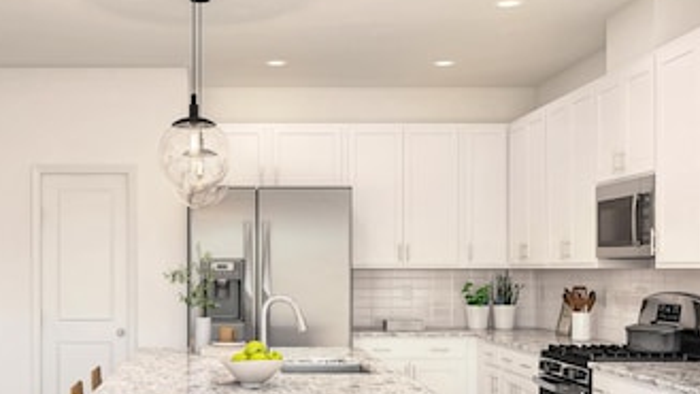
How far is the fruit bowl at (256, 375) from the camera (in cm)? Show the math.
Edges: (223, 364), (282, 364)
Physical size ≈ 21.9 cm
Size in the image = 282 - 223 = 59 px
Focal length ≈ 890 px
Distance = focal length × physical size / size in the image = 890 × 21.9 / 59 = 330.4 cm
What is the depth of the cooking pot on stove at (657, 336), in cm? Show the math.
Edges: (625, 337), (681, 339)
Physical size ≈ 27.5 cm
Size in the image = √((681 - 625)² + (339 - 337)²) = 56 px
Distance = focal length × physical size / size in the image = 890 × 27.5 / 56 = 437.1 cm
